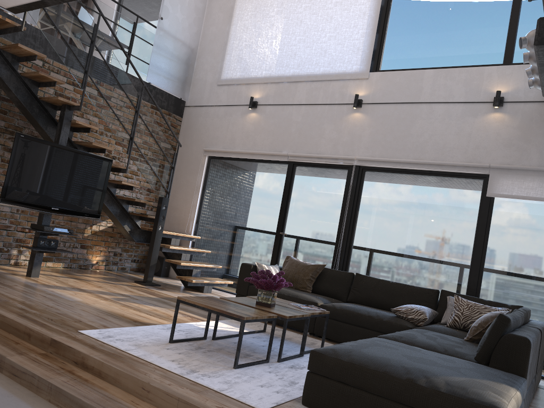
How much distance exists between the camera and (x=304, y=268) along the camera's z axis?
18.3 ft

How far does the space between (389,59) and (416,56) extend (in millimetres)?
355

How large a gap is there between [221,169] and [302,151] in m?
1.50

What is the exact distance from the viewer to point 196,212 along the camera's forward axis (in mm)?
7540

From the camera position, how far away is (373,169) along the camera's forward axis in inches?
238

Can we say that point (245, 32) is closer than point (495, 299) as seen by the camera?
No

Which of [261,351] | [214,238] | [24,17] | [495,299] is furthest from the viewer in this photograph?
[214,238]

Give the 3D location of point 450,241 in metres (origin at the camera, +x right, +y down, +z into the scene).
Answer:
(2.07, 0.35, 5.45)

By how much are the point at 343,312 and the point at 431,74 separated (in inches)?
125

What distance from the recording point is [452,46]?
575 cm

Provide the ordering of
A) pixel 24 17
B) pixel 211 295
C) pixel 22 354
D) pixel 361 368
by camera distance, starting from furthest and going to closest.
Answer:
1. pixel 211 295
2. pixel 24 17
3. pixel 22 354
4. pixel 361 368

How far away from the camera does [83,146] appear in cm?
593

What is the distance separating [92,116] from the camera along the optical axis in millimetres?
6598

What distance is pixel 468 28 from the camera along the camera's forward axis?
18.6ft

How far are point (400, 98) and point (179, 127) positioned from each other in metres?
3.78

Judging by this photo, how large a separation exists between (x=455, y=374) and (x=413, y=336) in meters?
1.05

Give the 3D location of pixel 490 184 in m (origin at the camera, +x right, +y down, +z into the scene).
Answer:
(2.42, -0.30, 5.22)

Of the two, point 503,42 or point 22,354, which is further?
point 503,42

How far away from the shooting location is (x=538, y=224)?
4989 mm

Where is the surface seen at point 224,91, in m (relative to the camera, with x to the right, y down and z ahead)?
(-0.76, -1.93, 7.58)

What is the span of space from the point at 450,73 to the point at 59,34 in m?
4.48

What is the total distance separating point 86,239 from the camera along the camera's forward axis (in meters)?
6.74
